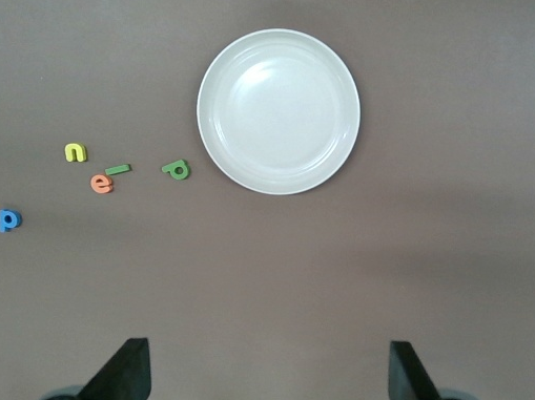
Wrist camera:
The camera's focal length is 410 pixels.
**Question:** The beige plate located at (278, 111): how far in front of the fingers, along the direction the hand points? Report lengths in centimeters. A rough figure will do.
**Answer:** 37

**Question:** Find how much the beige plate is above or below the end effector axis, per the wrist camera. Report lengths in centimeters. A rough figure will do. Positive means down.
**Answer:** -13

